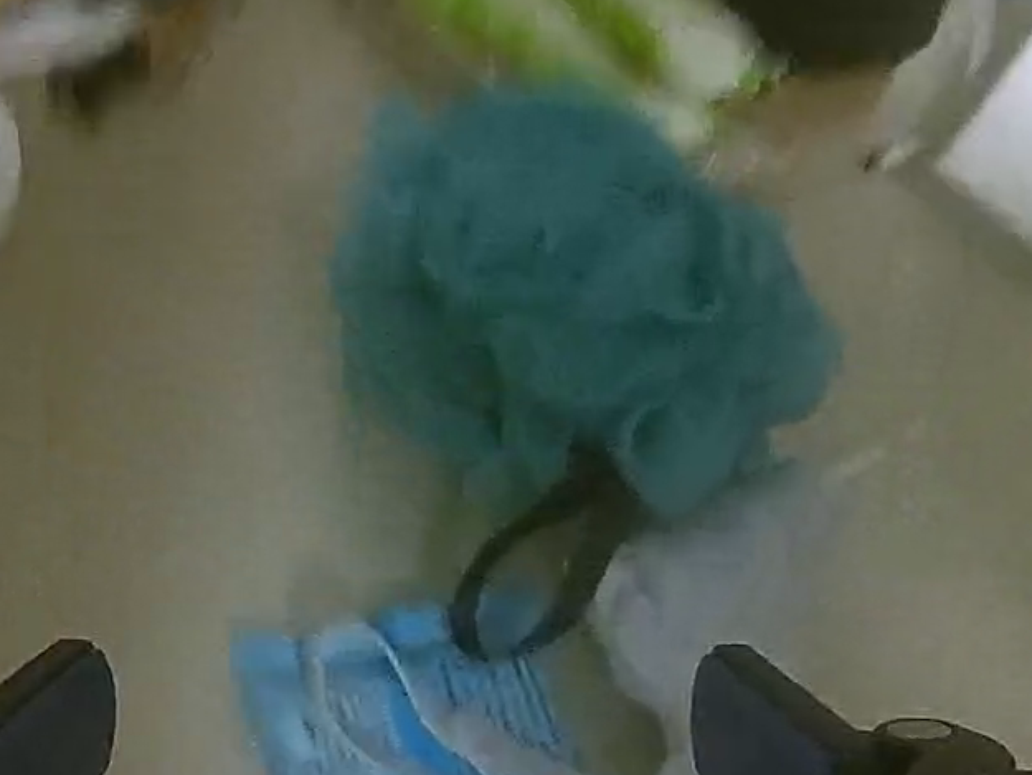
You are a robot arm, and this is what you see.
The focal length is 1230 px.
Q1. For a two-finger grasp, how wide is the teal loofah at pixel (539,285)?
A1. 12.0 cm

Q2. For this image, determine the depth of the teal loofah at pixel (539,285).
A2. 27.6 cm

